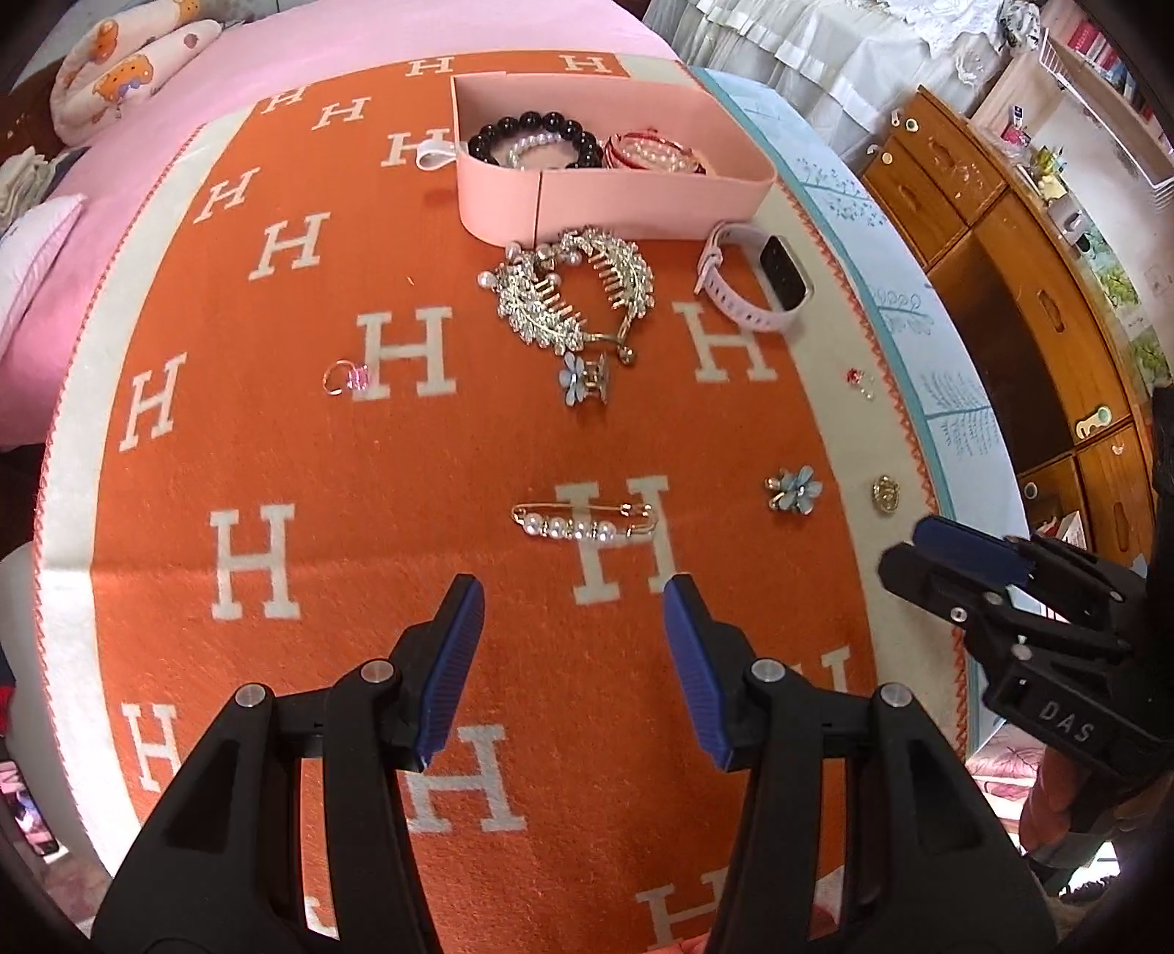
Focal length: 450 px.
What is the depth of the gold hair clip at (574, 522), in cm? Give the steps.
True span ≈ 5.4 cm
Opposite edges: (516, 522), (657, 522)
Span in the image = 657 - 516 = 141 px
Distance = focal length * true span / span in the image = 450 * 5.4 / 141 = 17.2 cm
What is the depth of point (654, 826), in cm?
12.9
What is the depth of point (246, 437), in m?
0.159
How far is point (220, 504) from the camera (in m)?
0.148
